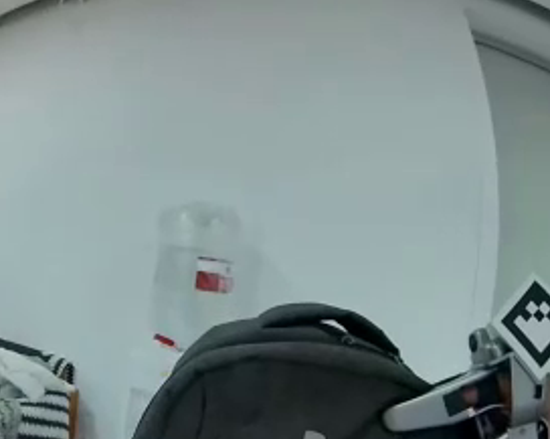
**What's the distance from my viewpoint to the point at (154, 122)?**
It's 125.3cm away.

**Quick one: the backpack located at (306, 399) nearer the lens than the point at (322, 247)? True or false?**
true

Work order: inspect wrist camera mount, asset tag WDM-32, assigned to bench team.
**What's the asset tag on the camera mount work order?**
The asset tag is WDM-32.

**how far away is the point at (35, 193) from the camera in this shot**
Roughly 115.8cm.

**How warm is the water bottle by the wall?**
Can't tell its temperature from a photo.

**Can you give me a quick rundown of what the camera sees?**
A dark bag with a top handle sits at the bottom of the view, with a big clear plastic bottle behind it against a pale wall. Black-and-white striped fabric with some white cloth is at the lower left. Part of a gripper with a black-and-white square marker shows at the right.

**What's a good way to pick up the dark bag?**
Grip it by the loop handle on top and lift slowly, in case it's heavy.

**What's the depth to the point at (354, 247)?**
Approximately 117.1cm.

